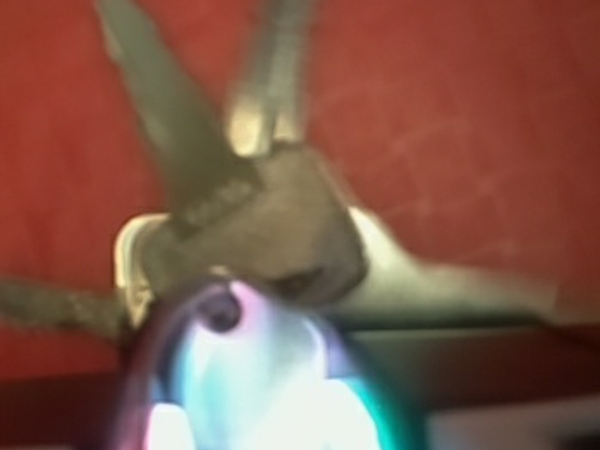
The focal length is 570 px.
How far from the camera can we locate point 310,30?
0.07 m

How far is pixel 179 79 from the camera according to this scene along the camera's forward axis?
0.07 m

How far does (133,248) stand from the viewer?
0.07 meters

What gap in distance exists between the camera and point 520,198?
0.07 m

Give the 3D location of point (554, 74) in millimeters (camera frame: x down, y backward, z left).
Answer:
(-18, -71, -31)

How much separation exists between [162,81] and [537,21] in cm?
4.8

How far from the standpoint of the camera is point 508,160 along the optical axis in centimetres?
7.1

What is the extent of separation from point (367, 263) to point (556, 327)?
2.4 cm

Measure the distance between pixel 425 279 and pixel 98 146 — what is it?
0.04 m

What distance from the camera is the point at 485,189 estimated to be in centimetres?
7.1

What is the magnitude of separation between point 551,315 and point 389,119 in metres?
0.03

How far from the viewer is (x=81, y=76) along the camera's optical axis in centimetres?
7.3

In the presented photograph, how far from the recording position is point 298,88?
71mm

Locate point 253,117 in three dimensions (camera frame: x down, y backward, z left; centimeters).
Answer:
(-1.3, -6.9, 0.6)

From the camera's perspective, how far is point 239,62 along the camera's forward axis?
0.234ft

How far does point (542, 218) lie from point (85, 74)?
6.1cm

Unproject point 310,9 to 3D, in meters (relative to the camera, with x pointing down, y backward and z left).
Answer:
(-0.028, -0.072, -0.001)
